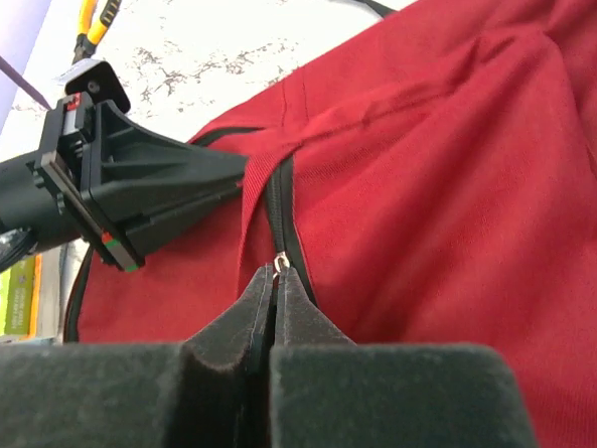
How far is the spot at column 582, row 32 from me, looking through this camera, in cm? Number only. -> 20.0
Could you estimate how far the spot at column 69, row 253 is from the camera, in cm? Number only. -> 42.9
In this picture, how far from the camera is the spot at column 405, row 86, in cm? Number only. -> 21.2
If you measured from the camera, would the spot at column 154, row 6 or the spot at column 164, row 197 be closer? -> spot at column 164, row 197
